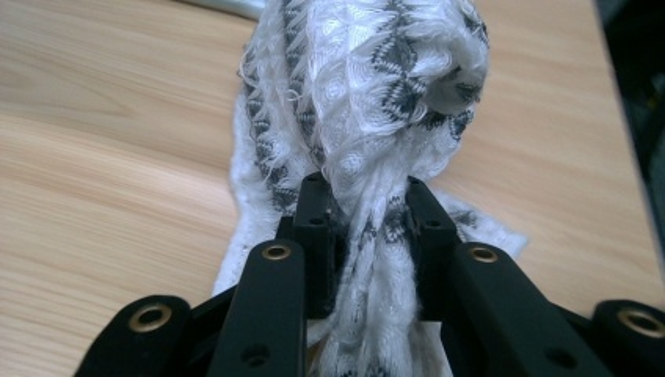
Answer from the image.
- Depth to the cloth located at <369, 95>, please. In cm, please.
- 8 centimeters
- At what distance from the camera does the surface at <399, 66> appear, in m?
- 0.08 meters
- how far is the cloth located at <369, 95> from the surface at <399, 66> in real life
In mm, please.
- 9 millimeters
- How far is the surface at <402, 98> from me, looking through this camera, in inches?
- 3 inches
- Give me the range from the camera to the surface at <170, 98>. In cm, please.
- 15 centimeters
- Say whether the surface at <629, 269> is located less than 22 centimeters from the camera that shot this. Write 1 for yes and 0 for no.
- 1
